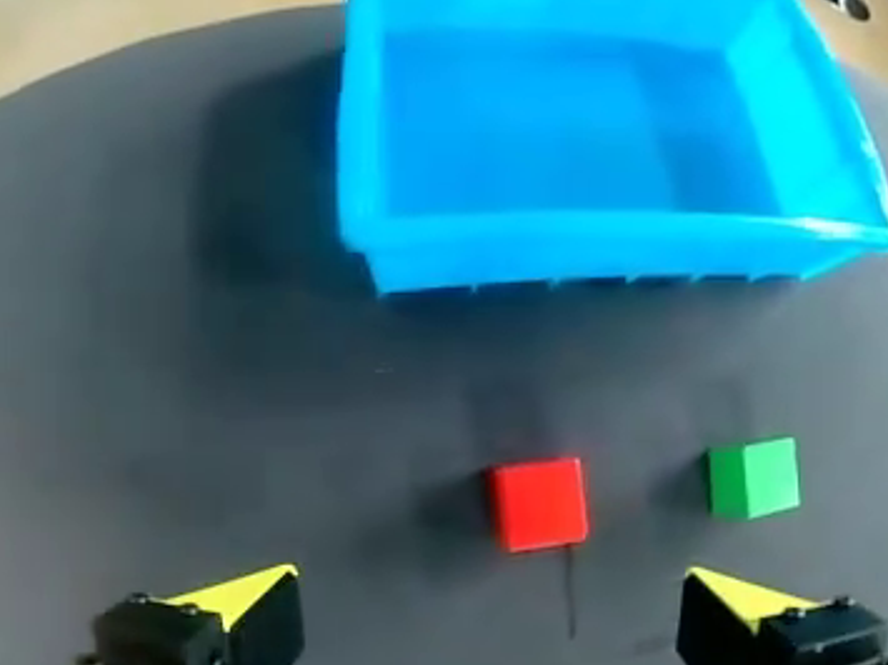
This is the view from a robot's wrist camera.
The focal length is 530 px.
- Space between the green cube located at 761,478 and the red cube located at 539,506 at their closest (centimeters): 6.5 cm
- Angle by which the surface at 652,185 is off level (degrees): 0°
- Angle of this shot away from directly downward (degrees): 14°
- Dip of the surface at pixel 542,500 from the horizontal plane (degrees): 2°
